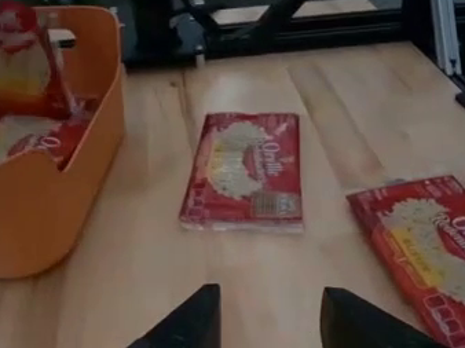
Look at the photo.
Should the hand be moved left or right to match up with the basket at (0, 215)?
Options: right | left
left
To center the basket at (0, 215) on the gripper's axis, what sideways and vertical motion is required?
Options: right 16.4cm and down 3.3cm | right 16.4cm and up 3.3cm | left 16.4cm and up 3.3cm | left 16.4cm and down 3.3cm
left 16.4cm and down 3.3cm
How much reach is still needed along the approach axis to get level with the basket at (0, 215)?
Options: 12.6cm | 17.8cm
17.8cm
